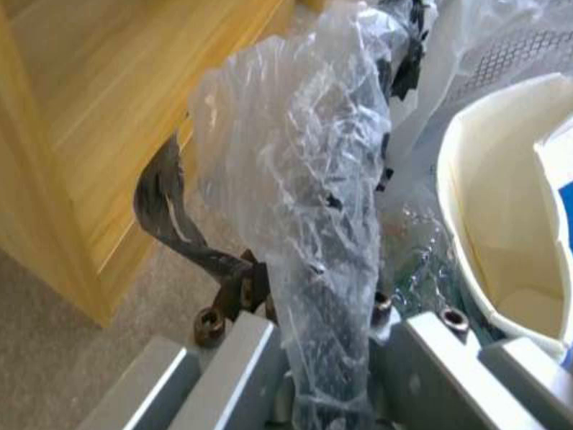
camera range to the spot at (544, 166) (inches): 7.0
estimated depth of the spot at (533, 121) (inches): 7.4
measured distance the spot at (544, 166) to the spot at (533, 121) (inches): 0.8
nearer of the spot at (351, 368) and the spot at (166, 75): spot at (351, 368)
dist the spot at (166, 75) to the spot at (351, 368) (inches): 18.5
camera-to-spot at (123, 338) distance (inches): 16.4
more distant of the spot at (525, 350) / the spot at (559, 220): spot at (559, 220)
